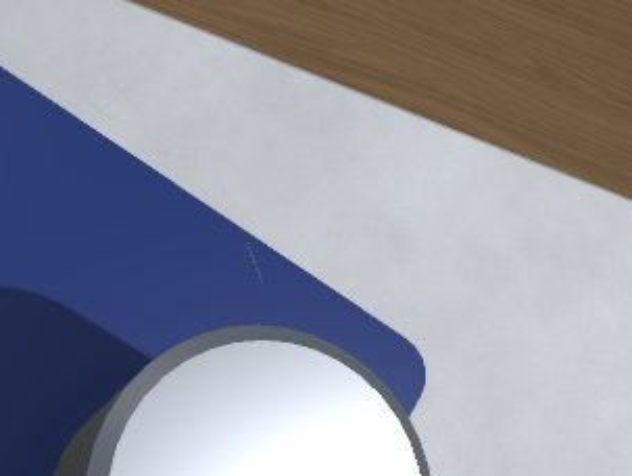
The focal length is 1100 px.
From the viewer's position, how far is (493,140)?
3.933 ft

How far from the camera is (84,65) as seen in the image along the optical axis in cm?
35.1

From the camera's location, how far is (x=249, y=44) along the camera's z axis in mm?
1141

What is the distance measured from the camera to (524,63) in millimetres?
1237

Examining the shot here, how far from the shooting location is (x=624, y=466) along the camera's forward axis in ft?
1.222
